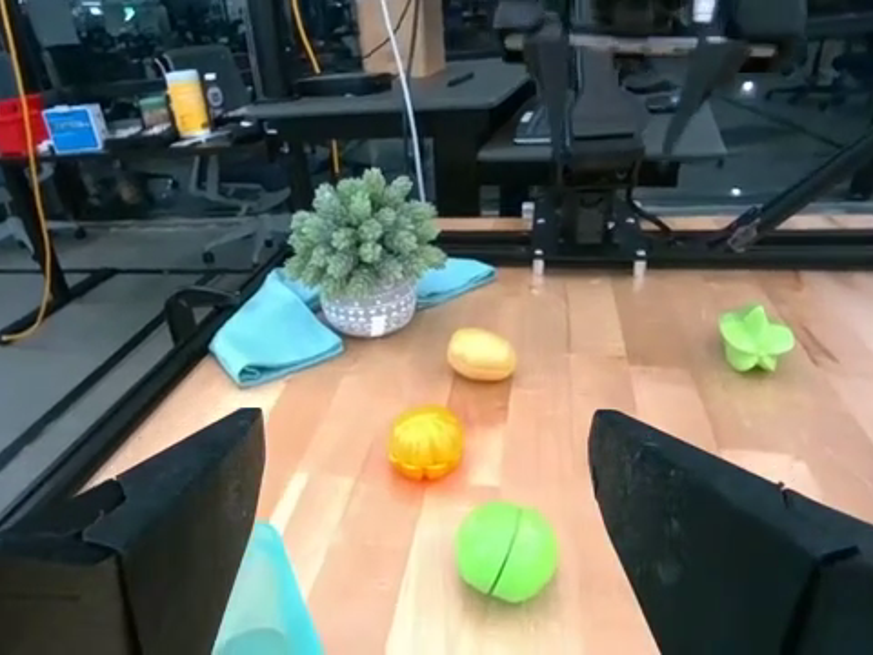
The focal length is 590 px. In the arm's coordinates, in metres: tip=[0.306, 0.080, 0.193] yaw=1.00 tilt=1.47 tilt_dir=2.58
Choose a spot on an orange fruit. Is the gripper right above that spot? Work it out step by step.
Orange fruit: at (424, 443)
Spot straight below the gripper: below the image
Offset right in the image ≈ 0.006 m
Offset up in the image ≈ 0.218 m
Image right, in the arm's axes = (cos(yaw), sin(yaw)) = (cos(1.00), sin(1.00)) = (0.540, 0.841)
Image up, in the arm's axes = (-sin(yaw), cos(yaw)) = (-0.841, 0.540)
Move = offset right × image right + offset up × image up = 0.006 × (0.540, 0.841) + 0.218 × (-0.841, 0.540) = (-0.180, 0.123) m
New position = tip + move = (0.306, 0.080) + (-0.180, 0.123) = (0.126, 0.203) m
Distance to move = √((-0.180)² + 0.123²) = 0.218 m
Lined up (within 0.02 m)? 0.218 ≥ 0.02, so no
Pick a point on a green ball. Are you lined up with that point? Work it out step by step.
Green ball: at (508, 550)
Spot straight below the gripper: below the image
Offset right in the image ≈ 0.041 m
Offset up in the image ≈ 0.123 m
Image right, in the arm's axes = (cos(yaw), sin(yaw)) = (cos(1.00), sin(1.00)) = (0.540, 0.841)
Image up, in the arm's axes = (-sin(yaw), cos(yaw)) = (-0.841, 0.540)
Move = offset right × image right + offset up × image up = 0.041 × (0.540, 0.841) + 0.123 × (-0.841, 0.540) = (-0.081, 0.101) m
New position = tip + move = (0.306, 0.080) + (-0.081, 0.101) = (0.225, 0.181) m
Distance to move = √((-0.081)² + 0.101²) = 0.129 m
Lined up (within 0.02 m)? 0.129 ≥ 0.02, so no
